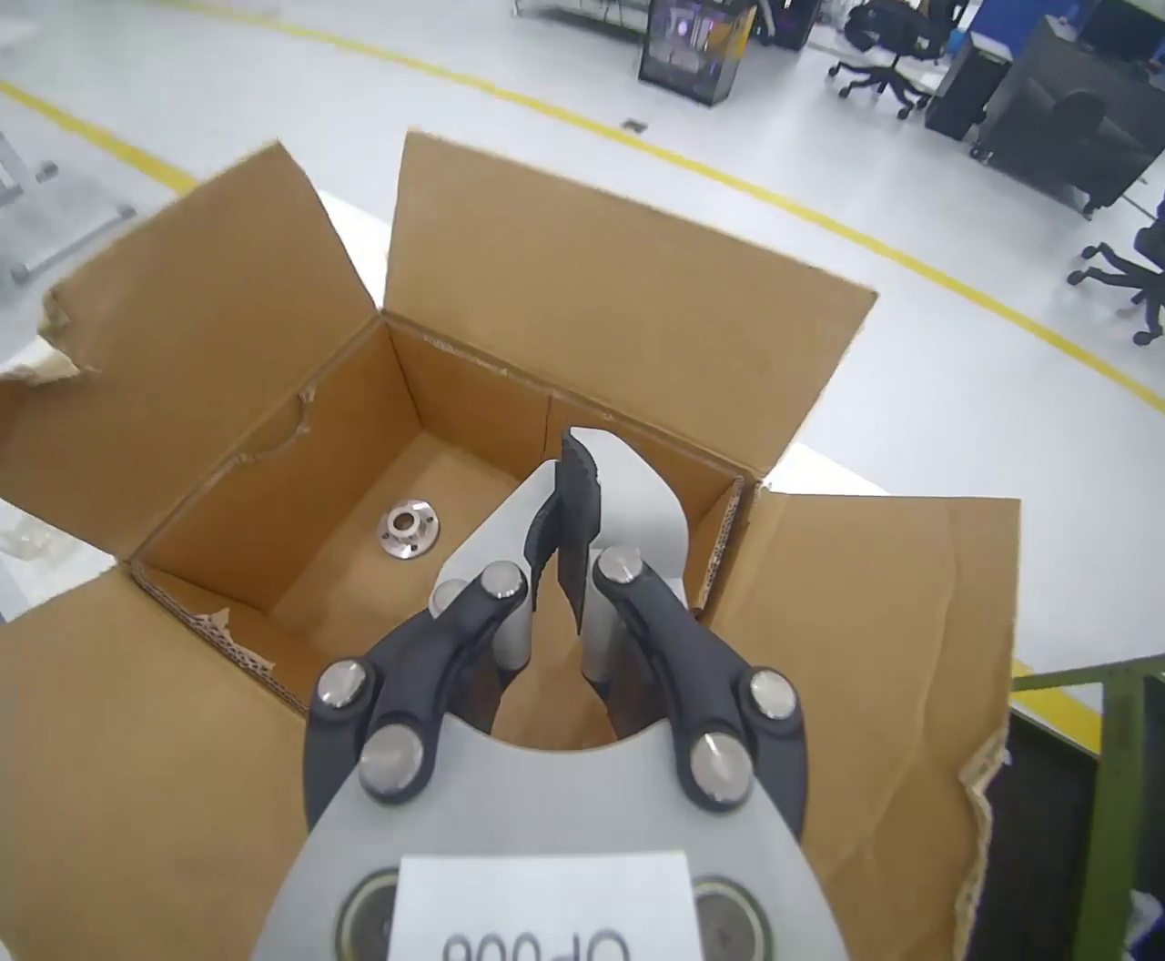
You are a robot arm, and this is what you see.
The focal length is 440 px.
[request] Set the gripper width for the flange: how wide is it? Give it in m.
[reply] Approximately 0.056 m
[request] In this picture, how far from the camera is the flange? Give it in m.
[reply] Approximately 0.390 m
